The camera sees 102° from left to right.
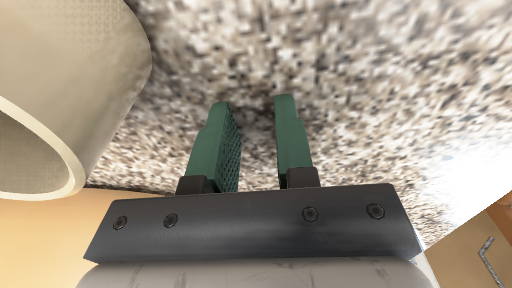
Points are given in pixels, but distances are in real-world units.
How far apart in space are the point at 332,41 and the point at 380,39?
0.069ft

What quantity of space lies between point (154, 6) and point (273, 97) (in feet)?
0.221

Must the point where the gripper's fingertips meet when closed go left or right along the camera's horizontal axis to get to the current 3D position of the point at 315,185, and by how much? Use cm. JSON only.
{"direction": "right", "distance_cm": 2.0}

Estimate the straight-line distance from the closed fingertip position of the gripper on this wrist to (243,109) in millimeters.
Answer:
12

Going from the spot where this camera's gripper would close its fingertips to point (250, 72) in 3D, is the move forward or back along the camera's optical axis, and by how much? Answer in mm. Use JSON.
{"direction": "back", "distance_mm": 24}

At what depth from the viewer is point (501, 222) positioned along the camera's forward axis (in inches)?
45.72

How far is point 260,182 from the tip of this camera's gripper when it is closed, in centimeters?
7.1

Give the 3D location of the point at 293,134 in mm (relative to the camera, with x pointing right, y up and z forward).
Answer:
(16, 4, 91)

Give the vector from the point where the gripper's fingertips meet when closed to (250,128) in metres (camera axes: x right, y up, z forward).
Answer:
(-0.004, -0.003, 0.005)

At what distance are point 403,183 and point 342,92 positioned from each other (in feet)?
0.395

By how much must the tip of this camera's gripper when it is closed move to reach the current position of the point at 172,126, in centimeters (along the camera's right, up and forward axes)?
(-5.4, -0.2, 0.5)

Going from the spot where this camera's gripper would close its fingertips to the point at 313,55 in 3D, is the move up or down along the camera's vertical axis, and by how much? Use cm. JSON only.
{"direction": "up", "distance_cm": 2.9}

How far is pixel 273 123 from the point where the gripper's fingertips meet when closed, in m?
0.011

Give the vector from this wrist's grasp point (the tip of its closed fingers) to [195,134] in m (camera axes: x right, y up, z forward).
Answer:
(-0.041, -0.007, 0.010)

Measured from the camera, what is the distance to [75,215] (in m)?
0.175

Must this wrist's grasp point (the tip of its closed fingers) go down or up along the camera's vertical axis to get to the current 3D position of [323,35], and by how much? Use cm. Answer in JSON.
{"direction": "up", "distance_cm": 3.5}

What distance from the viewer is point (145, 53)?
0.294 feet

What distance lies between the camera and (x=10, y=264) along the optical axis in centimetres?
16.5

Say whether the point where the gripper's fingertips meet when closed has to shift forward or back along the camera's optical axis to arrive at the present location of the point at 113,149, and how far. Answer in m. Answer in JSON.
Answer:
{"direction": "forward", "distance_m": 0.024}

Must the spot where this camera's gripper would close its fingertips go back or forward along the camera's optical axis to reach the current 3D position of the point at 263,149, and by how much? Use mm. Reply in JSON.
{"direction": "forward", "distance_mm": 20}
